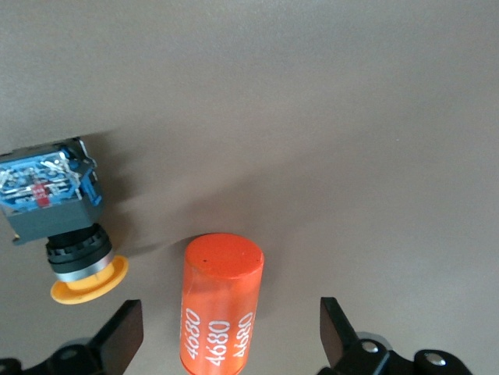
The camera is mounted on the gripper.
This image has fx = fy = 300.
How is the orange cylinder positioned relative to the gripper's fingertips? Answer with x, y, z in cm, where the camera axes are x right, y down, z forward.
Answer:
(-0.5, -2.3, 0.1)
